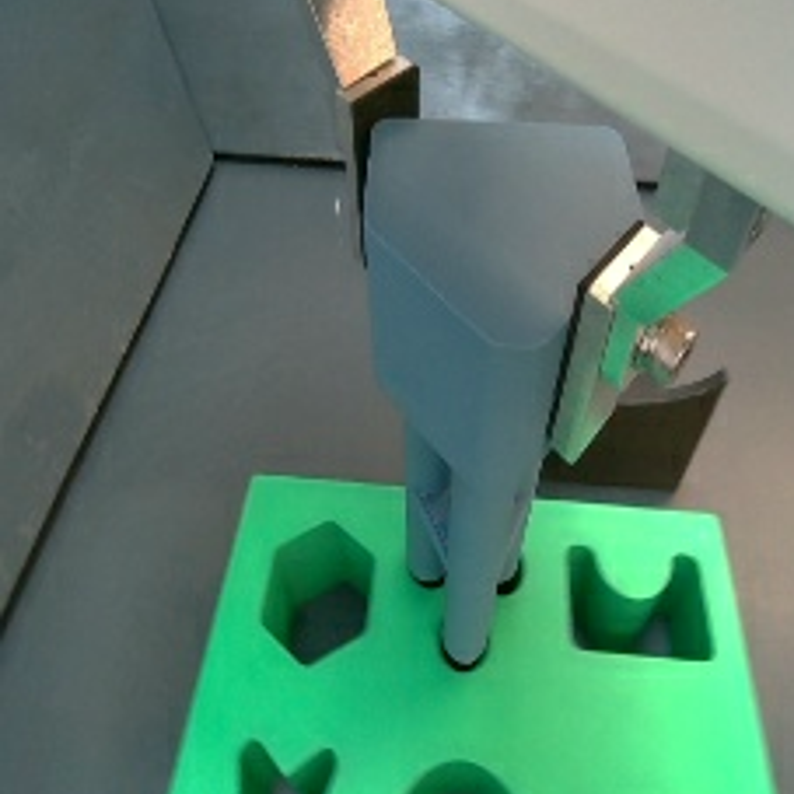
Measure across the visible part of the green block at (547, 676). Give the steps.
True span ≈ 22.8 cm
Endpoints: (201, 676), (746, 676)
Span in pixels = 746 − 201 = 545 px
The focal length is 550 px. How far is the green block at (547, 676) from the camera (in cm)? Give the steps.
Depth = focal length × true span / span in pixels = 550 × 22.8 / 545 = 23.0 cm
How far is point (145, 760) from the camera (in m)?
0.26
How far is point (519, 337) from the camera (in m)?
0.12
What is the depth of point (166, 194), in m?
0.45
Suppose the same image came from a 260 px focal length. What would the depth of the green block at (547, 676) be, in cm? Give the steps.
Depth = focal length × true span / span in pixels = 260 × 22.8 / 545 = 10.9 cm
